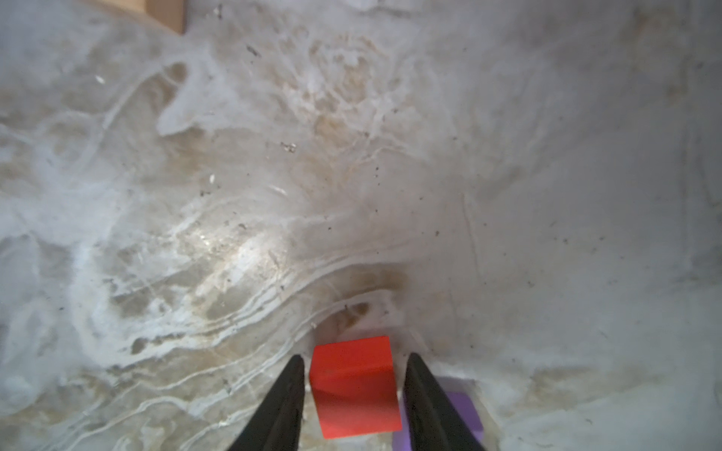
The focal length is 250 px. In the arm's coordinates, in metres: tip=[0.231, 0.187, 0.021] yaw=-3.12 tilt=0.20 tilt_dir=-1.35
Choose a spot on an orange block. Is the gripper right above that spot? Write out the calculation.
Orange block: at (352, 378)
Spot straight below the gripper: (352, 369)
Gap right in the picture ≈ 0.000 m
Gap up in the picture ≈ 0.004 m
Picture right, in the arm's axes = (cos(yaw), sin(yaw)) = (cos(-3.12), sin(-3.12)) = (-1.000, -0.022)
Picture up, in the arm's axes = (-sin(yaw), cos(yaw)) = (0.022, -1.000)
Move = gap right × picture right + gap up × picture up = 0.000 × (-1.000, -0.022) + 0.004 × (0.022, -1.000) = (0.000, -0.004) m
Goal = tip + move = (0.231, 0.187) + (0.000, -0.004) = (0.231, 0.183) m
Length of the move = √(0.000² + (-0.004)²) = 0.004 m
Lined up (within 0.02 m)? 0.004 < 0.02, so yes
